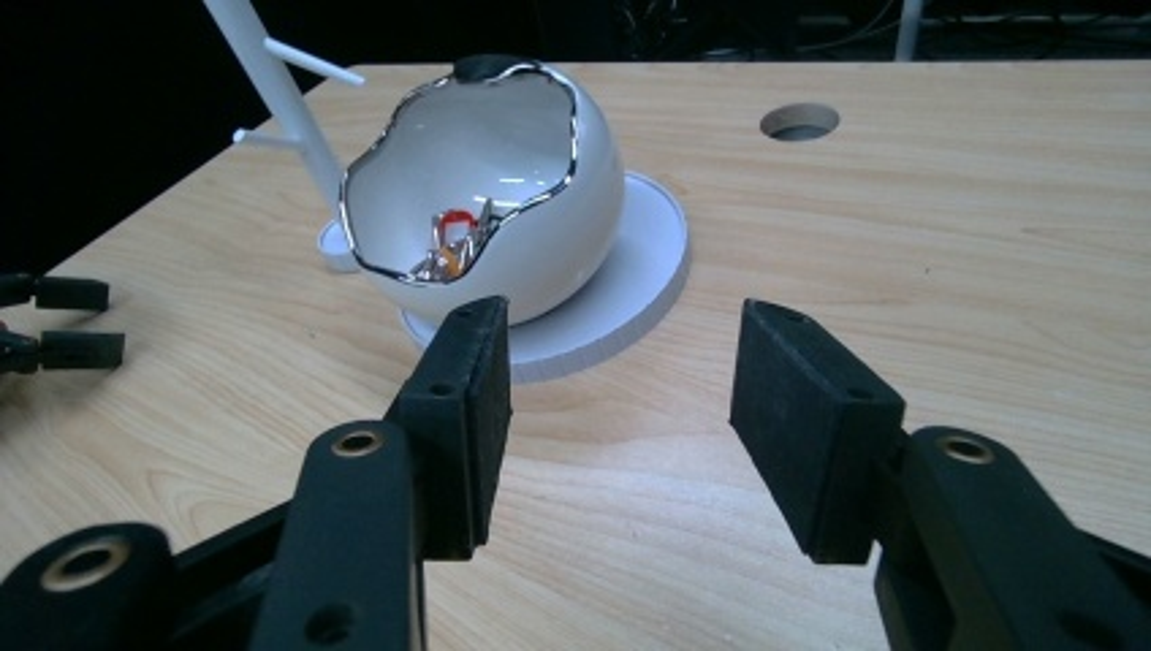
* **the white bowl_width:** 12.2 cm
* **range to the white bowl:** 32.4 cm
